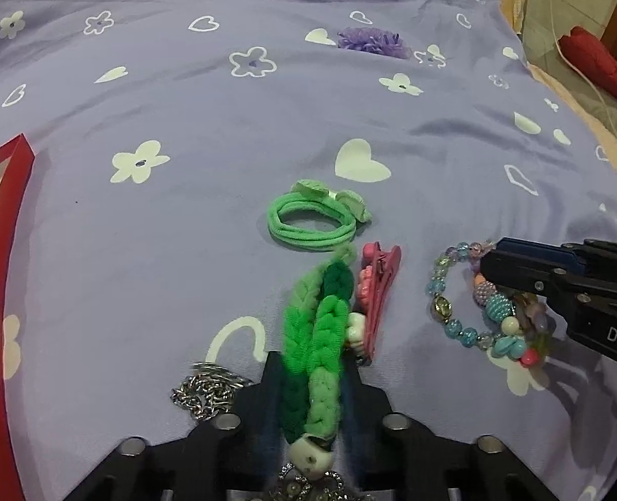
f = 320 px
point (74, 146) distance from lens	7.5 inches.
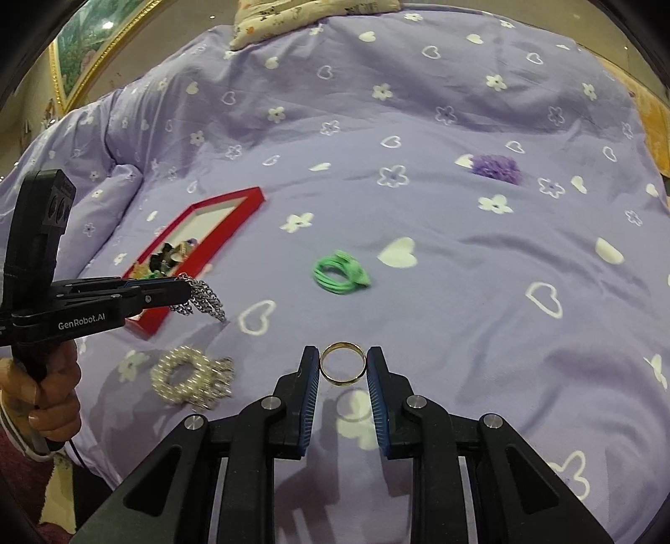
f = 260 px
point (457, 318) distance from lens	6.8 inches.
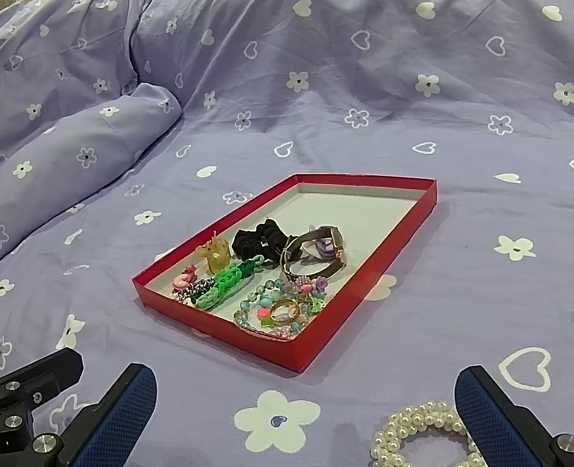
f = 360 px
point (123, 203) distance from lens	23.4 inches.
